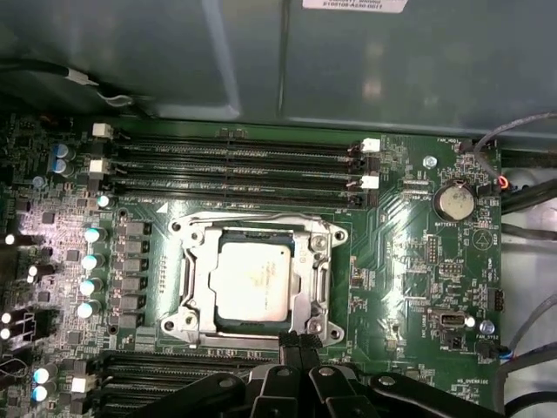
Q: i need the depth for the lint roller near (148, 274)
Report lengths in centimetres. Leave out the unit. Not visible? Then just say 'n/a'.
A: n/a
Q: camera to the point at (22, 369) distance pls
Report lengths in centimetres. Leave out the unit.
A: 19.3
